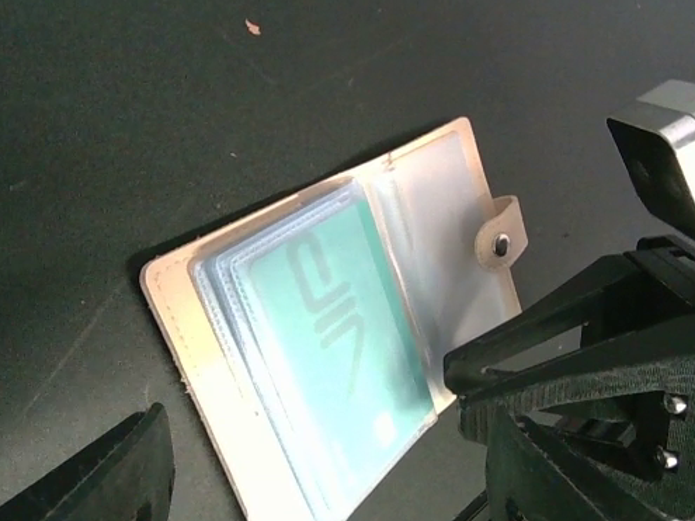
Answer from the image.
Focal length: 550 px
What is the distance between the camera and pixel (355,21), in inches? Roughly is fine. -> 8 inches
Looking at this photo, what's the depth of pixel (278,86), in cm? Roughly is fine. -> 18 centimeters
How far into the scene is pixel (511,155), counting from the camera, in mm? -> 268 millimeters
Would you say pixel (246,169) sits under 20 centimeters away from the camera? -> yes
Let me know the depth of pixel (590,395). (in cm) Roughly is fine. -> 17 centimeters
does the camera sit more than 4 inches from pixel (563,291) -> yes
